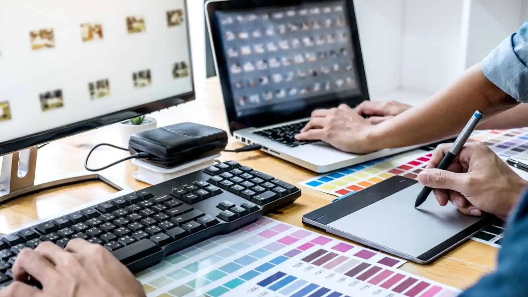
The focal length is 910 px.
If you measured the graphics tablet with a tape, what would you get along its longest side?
0.239 metres.
